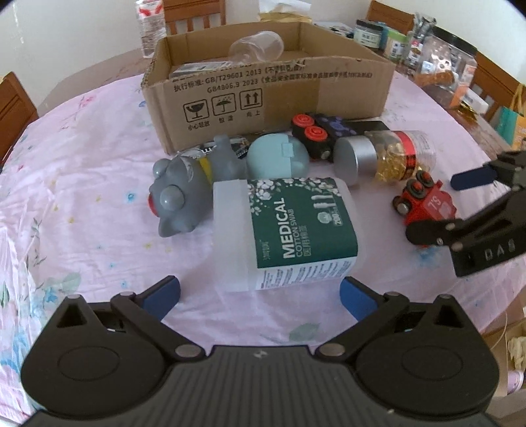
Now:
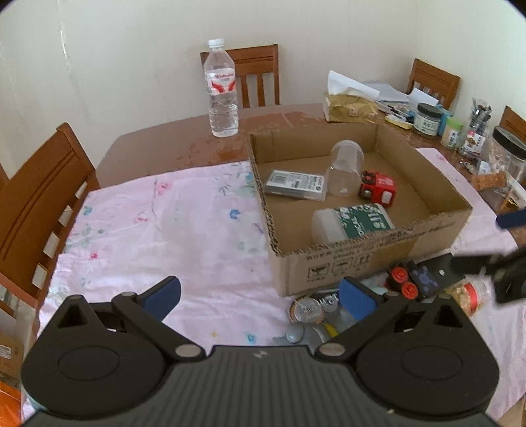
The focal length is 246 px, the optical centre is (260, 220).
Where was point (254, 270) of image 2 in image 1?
[147, 139]
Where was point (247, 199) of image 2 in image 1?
hidden
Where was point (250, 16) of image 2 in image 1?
out of view
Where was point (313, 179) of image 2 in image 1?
[221, 63]
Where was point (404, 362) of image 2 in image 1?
on the gripper
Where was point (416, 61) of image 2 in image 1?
[372, 3]
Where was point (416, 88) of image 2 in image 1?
hidden
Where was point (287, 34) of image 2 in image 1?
out of view
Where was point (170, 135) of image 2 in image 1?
[105, 66]
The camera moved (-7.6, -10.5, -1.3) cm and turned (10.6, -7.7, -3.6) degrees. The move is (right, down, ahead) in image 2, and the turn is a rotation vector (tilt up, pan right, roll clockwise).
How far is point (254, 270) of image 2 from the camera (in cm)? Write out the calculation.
Match in image 1: (147, 139)
Lens distortion: too large to triangulate
Depth by eye ~ 27.4 cm
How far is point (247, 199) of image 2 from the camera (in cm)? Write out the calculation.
Match in image 1: hidden, so can't triangulate
Depth by eye ~ 36.1 cm
